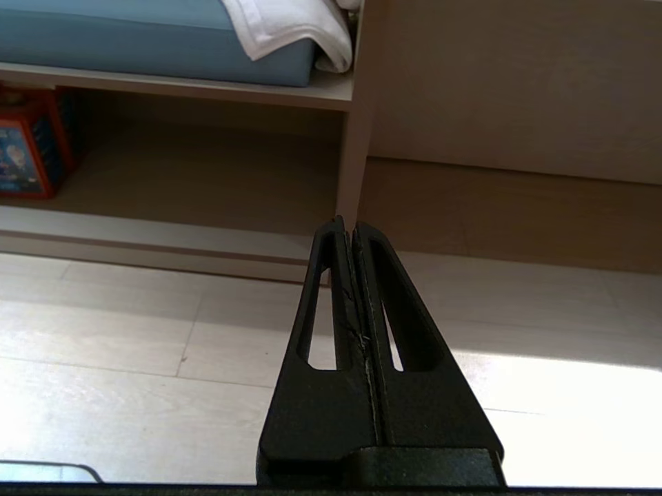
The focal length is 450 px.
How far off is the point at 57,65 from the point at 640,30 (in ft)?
3.90

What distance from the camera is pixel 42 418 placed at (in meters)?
0.73

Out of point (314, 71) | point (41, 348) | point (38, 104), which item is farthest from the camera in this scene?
point (38, 104)

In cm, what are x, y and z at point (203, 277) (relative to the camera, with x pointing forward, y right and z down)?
(94.8, -27.2, 6.3)

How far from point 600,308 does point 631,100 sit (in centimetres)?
55.4

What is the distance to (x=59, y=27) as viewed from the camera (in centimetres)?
63.7

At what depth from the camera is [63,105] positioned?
99.4 centimetres

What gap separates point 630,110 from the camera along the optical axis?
115.1 cm

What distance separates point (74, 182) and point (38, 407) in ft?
1.70

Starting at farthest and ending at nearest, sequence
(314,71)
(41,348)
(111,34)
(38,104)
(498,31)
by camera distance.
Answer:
(498,31) → (38,104) → (41,348) → (314,71) → (111,34)

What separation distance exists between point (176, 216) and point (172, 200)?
5.6 cm

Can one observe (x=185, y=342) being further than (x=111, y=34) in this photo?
Yes

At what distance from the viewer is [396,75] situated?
3.706ft

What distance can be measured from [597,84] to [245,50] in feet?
2.97

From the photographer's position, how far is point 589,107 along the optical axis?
1.15m

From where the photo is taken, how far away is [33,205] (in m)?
0.96

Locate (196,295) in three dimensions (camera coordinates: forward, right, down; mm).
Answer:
(915, -277, 97)

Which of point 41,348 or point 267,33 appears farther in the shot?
point 41,348

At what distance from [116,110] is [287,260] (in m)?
0.71

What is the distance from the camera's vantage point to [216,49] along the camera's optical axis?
0.67m

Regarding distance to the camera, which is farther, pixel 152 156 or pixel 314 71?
pixel 152 156

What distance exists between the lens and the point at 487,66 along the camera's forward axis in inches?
43.26

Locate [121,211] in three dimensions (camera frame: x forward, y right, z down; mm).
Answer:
(973, -463, -82)
